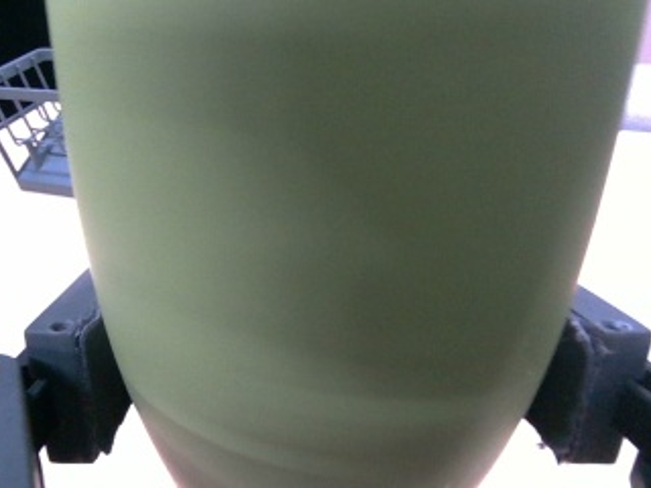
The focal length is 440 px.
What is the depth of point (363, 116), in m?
0.040
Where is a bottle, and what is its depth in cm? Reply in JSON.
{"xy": [344, 234], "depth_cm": 4.4}
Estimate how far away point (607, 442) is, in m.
0.073
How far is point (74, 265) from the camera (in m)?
0.340
